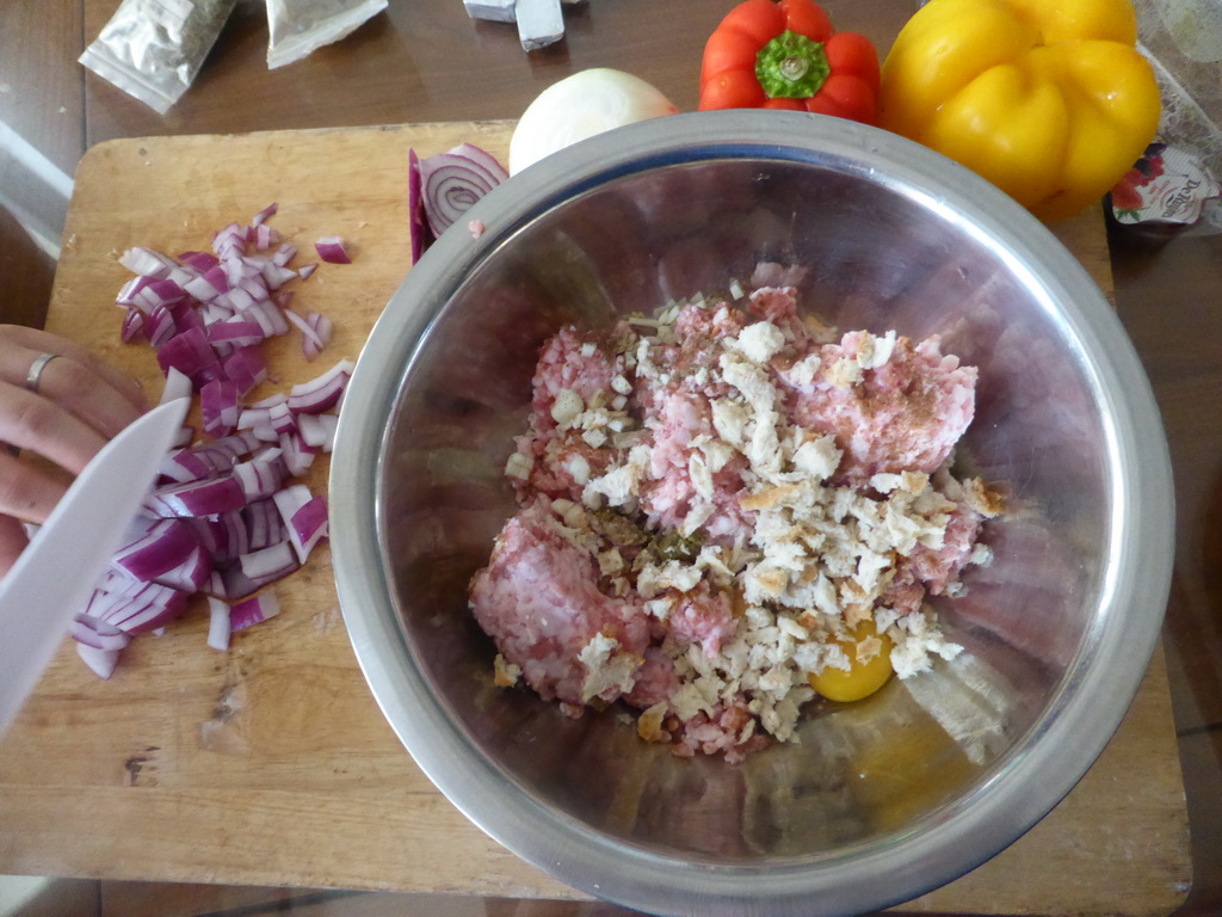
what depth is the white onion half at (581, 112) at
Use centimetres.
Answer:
approximately 34.4 cm
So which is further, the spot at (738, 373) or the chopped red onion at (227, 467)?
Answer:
the chopped red onion at (227, 467)
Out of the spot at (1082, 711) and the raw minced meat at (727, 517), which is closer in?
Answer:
the spot at (1082, 711)
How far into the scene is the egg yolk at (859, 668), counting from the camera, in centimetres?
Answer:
approximately 30.4 cm
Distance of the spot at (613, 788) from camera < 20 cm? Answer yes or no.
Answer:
no
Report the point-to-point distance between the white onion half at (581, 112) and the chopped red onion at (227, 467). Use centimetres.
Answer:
approximately 18.6 cm
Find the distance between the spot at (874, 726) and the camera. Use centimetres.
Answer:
approximately 30.5 cm
